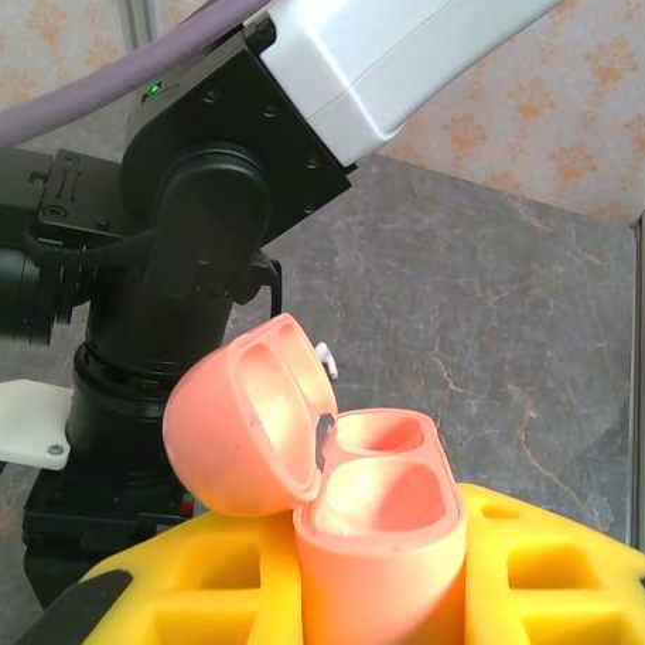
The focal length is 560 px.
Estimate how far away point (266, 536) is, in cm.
6.9
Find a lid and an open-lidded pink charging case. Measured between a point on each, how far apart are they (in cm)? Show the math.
Lid: at (243, 425), depth: about 5.7 cm
Open-lidded pink charging case: at (378, 518), depth: about 6.9 cm
Gap across the image: about 2.0 cm
Depth gap = 6.9 - 5.7 = 1.2 cm
Total distance = sqrt(gap across the image^2 + depth gap^2) = sqrt(2.0^2 + 1.2^2) = 2.3 cm
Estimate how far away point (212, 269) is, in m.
0.186
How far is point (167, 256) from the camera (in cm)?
17.8
